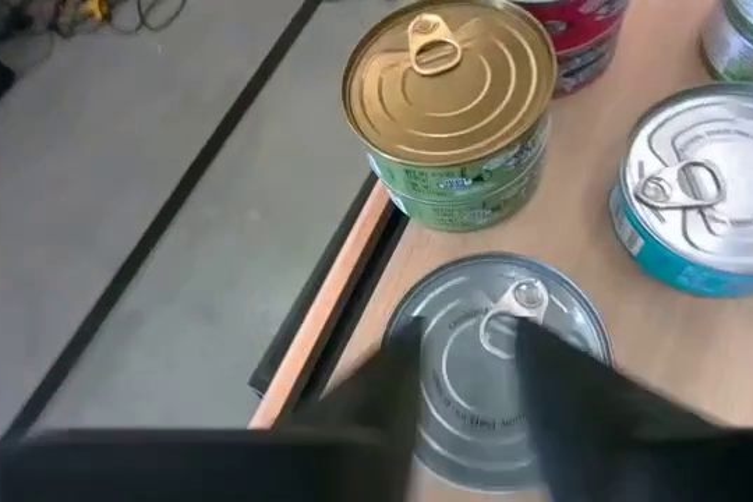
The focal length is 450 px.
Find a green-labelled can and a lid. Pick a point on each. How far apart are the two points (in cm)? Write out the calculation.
Green-labelled can: pixel (470, 215), depth ≈ 21.2 cm
Lid: pixel (451, 64), depth ≈ 18.8 cm
Offset across the image ≈ 6.2 cm
Depth offset = 21.2 − 18.8 = 2.4 cm
Total distance = √(offset across the image² + depth offset²) = √(6.2² + 2.4²) = 6.6 cm
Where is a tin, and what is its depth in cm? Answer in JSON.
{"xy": [739, 204], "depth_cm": 17.0}
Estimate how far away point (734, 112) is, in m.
0.180
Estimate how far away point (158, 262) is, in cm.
134.4
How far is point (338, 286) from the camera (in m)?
0.232
